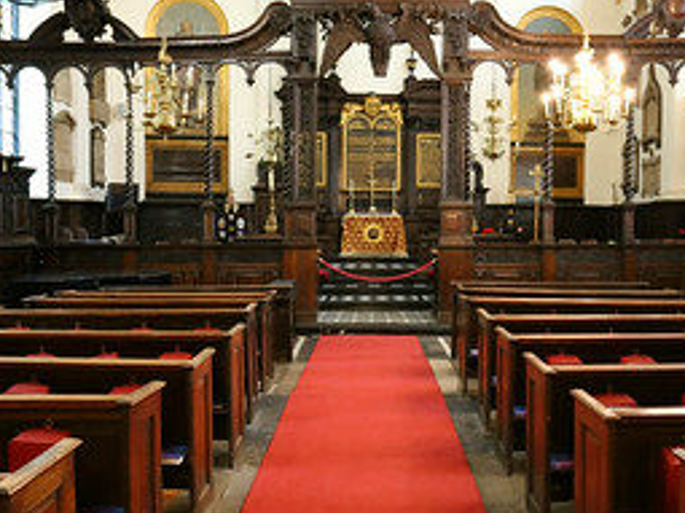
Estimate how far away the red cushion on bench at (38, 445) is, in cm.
304.1
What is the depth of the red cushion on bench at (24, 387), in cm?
385.7
